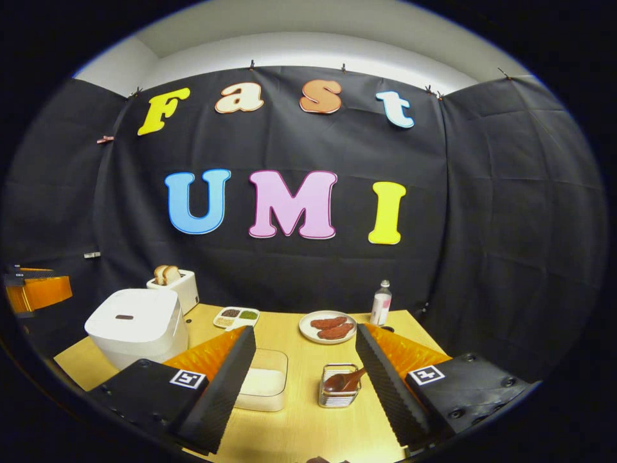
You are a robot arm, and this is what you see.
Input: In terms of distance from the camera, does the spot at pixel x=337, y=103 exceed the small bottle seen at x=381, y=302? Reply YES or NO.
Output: YES
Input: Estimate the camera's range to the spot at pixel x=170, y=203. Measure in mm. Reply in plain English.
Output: The distance between the lens and the spot at pixel x=170, y=203 is 782 mm.
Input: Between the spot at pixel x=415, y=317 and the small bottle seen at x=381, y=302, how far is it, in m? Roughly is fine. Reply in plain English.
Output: The real-world distance between the small bottle seen at x=381, y=302 and the spot at pixel x=415, y=317 is approximately 0.57 m.
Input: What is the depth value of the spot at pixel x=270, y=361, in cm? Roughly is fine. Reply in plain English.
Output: The distance between the lens and the spot at pixel x=270, y=361 is 46 cm.
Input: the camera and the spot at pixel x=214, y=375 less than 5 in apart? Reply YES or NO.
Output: YES
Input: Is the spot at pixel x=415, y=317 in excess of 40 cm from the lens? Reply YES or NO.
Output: YES
